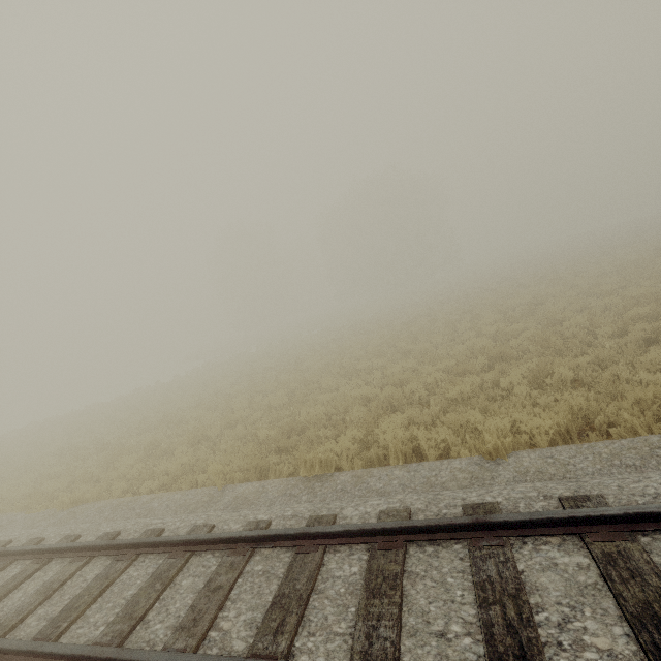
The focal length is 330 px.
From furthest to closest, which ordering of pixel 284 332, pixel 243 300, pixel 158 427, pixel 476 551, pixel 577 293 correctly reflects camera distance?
pixel 243 300 → pixel 284 332 → pixel 577 293 → pixel 158 427 → pixel 476 551

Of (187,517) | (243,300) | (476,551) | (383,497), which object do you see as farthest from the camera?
(243,300)

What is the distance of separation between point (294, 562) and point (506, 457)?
3.41m

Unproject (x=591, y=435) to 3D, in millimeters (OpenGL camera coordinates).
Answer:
(4423, -1778, -5605)

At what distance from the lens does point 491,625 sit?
2.77 m

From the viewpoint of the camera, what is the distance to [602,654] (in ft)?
7.95

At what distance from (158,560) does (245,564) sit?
5.56 ft

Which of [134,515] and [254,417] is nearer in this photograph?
[134,515]

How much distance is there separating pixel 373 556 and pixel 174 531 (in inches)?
148

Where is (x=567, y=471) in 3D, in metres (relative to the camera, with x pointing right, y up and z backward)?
(3.21, -1.91, -4.47)

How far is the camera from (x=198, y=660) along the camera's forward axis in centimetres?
305

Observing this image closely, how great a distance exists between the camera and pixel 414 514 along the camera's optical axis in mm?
4340

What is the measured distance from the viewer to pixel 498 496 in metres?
4.22

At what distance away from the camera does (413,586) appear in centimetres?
338

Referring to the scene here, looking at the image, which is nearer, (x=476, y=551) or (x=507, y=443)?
(x=476, y=551)

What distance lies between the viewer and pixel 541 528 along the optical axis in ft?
11.4

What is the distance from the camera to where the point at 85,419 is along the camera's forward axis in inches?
866

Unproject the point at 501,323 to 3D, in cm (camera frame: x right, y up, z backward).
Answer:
(701, 28, -1355)

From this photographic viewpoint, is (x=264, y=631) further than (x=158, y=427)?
No
